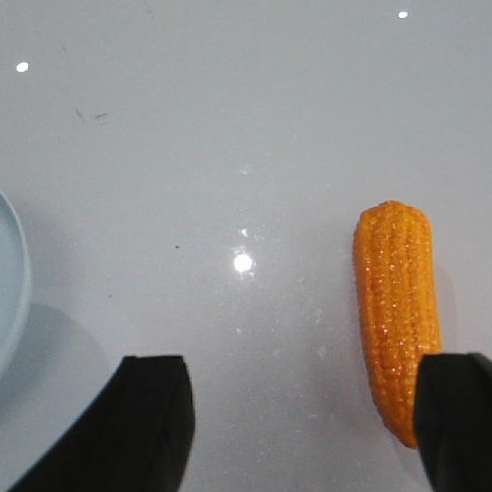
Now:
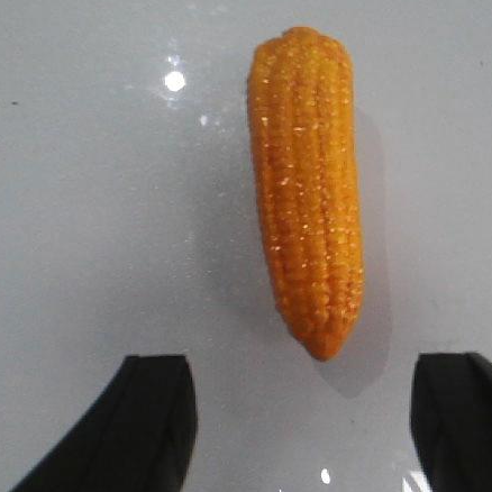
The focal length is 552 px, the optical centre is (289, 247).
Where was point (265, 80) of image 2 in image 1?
[369, 233]
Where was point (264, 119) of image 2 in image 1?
[368, 259]
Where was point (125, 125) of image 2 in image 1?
[256, 265]
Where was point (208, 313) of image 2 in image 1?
[314, 410]
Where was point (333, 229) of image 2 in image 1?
[420, 339]
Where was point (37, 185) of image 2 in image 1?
[188, 306]
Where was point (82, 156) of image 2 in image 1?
[223, 286]
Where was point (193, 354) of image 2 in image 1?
[301, 443]
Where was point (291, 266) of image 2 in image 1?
[388, 364]
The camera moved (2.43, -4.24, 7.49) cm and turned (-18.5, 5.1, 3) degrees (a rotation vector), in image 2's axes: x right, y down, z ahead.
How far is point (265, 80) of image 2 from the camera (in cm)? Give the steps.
Same point in image 1: (369, 233)
Lens distortion: small
Without the rotation = (369, 233) rotated by (18.5, -5.1, -3) degrees = (317, 44)
Disparity in x = 317 - 265 = 52 px
Pixels from centre = 317 - 289 = 28 px
Depth = (focal length * move right - pixels from centre * move ahead) / disparity = (552 * 2.43 - 28 * 7.49) / 52 = (1341.36 - 209.72) / 52 = 1131.64 / 52 = 21.8 cm
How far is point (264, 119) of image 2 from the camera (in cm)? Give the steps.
Same point in image 1: (368, 259)
Lens distortion: small
Without the rotation = (368, 259) rotated by (18.5, -5.1, -3) degrees = (316, 73)
Disparity in x = 316 - 264 = 52 px
Pixels from centre = 316 - 289 = 27 px
Depth = (focal length * move right - pixels from centre * move ahead) / disparity = (552 * 2.43 - 27 * 7.49) / 52 = (1341.36 - 202.23) / 52 = 1139.13 / 52 = 21.9 cm
